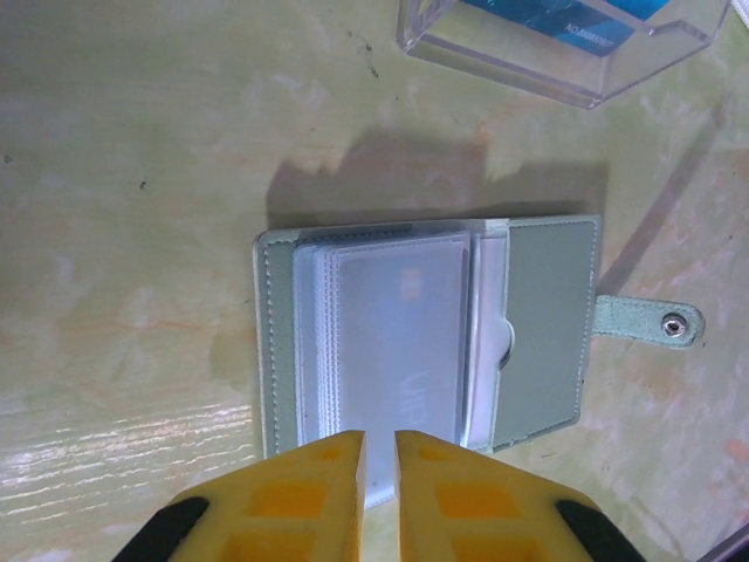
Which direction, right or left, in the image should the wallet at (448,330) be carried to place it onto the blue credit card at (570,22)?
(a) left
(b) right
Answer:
b
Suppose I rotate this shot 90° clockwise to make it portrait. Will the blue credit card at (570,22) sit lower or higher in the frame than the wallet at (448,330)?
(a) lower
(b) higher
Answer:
a
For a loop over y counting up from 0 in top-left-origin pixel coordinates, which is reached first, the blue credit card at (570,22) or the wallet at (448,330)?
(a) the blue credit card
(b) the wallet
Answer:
a
